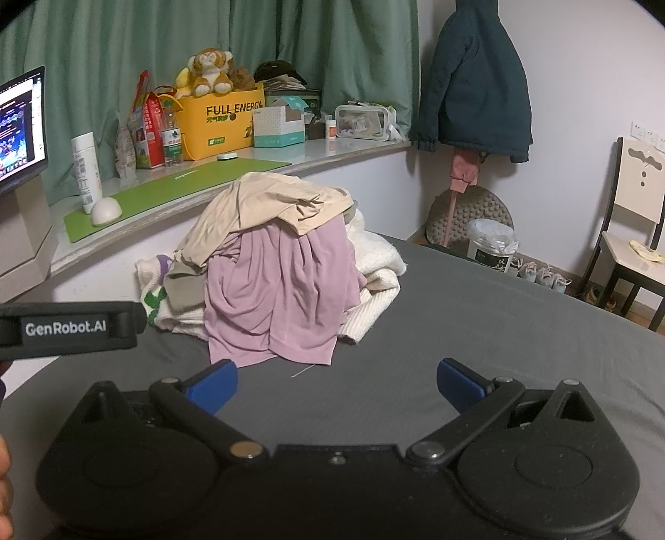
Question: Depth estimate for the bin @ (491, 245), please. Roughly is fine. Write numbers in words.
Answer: one hundred twenty-three centimetres

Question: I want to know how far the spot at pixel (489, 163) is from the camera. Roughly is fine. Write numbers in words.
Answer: one hundred forty centimetres

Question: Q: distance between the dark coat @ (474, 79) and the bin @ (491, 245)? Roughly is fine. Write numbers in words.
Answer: seventy-one centimetres

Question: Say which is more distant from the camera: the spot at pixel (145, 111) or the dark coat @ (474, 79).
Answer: the dark coat @ (474, 79)

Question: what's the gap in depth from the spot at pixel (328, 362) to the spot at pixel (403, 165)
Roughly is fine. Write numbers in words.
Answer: ninety centimetres

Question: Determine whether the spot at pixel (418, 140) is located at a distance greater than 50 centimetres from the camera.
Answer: yep

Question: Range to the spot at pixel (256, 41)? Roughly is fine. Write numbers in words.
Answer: one hundred two centimetres

